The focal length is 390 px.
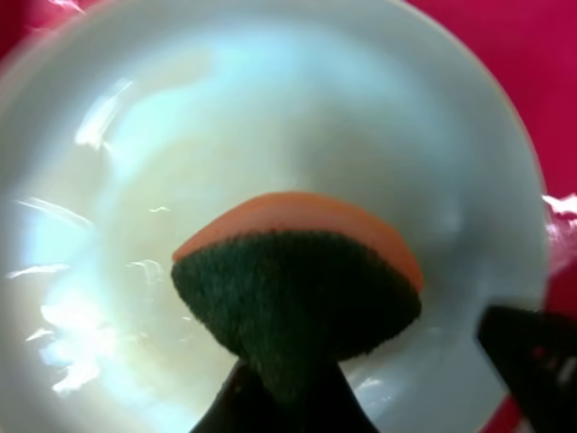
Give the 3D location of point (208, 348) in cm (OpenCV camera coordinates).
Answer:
(-2.9, 4.8, 14.2)

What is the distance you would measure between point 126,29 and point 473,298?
0.154 meters

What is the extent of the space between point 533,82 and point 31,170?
0.173 m

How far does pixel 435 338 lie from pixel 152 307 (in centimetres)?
10.9

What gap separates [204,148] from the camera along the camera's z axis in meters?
0.128

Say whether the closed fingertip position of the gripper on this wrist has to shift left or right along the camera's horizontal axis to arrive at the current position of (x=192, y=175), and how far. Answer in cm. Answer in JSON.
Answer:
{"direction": "left", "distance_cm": 3.1}

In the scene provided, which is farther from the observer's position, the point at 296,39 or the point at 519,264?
the point at 519,264

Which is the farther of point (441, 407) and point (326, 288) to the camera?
point (441, 407)

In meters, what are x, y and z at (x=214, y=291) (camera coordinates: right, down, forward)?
(-0.014, 0.015, 0.076)

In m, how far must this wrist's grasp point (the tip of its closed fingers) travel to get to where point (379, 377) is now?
0.073

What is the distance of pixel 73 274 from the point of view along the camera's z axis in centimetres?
13.0

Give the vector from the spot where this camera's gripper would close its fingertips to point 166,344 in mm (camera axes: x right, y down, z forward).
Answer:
(-43, 12, 45)

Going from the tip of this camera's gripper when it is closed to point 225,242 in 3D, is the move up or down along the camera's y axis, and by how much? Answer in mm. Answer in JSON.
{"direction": "up", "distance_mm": 29}

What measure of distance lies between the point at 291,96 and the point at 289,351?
0.283 ft

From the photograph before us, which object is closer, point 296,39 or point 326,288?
point 326,288

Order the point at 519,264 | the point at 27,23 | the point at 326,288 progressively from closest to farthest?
the point at 326,288
the point at 27,23
the point at 519,264

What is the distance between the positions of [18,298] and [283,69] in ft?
0.382

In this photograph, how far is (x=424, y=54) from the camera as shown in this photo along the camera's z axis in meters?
0.131

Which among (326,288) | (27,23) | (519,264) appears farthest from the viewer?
(519,264)

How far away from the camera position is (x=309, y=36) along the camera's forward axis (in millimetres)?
124

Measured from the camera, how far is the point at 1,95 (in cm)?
11.7

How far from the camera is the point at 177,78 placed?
122mm

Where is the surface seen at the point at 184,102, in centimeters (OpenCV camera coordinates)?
(-3.3, -3.6, 12.4)

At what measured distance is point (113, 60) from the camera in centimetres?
11.8

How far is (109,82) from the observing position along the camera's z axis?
0.120 metres

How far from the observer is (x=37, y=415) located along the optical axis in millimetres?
137

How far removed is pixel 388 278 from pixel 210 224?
0.071 m
